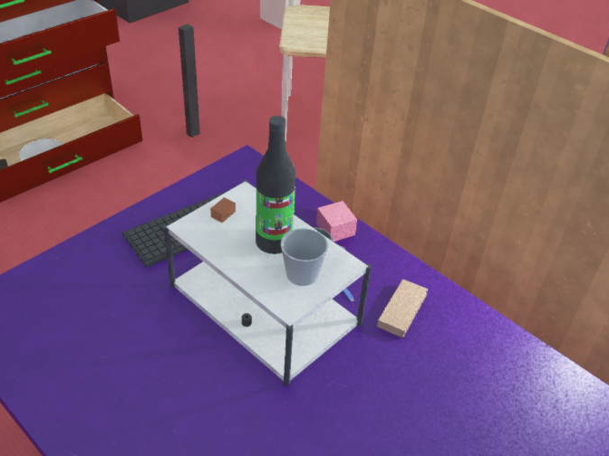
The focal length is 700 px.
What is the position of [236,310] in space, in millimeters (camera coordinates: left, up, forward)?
(148, -182, 1523)

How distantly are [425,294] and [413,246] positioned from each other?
61.6 cm

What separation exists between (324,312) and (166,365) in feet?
1.174

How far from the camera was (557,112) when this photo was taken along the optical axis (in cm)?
160.5

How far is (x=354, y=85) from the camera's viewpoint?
204.0cm

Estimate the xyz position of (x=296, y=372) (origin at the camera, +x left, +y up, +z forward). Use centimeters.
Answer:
(1.6, -29.5, 141.8)

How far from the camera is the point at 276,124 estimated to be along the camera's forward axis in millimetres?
1233

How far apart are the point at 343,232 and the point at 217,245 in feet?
1.304

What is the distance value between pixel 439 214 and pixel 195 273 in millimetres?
796

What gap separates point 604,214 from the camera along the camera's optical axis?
5.389 ft

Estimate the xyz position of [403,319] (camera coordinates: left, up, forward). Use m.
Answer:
(-0.216, -0.200, 1.516)

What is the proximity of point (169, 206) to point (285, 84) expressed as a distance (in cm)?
128.1

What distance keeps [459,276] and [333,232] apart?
58.3 centimetres

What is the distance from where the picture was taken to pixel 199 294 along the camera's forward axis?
155.2 centimetres

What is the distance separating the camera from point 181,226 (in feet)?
4.806

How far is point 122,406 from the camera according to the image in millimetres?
1351

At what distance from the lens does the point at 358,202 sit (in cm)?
228.3

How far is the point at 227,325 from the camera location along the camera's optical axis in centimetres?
149.2
